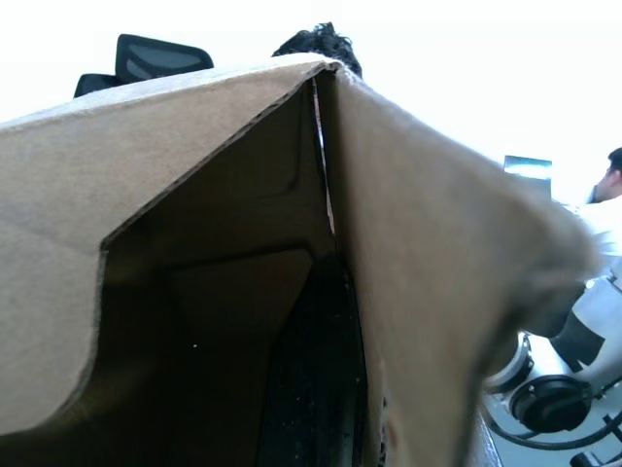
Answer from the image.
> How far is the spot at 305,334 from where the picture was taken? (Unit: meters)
Looks like 0.067 meters.
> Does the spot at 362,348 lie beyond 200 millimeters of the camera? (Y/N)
N
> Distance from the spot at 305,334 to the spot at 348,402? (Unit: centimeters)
Around 1.3 centimeters, point to point.
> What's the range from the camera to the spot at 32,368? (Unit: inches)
Around 2.4 inches.
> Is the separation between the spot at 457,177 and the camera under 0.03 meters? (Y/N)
N
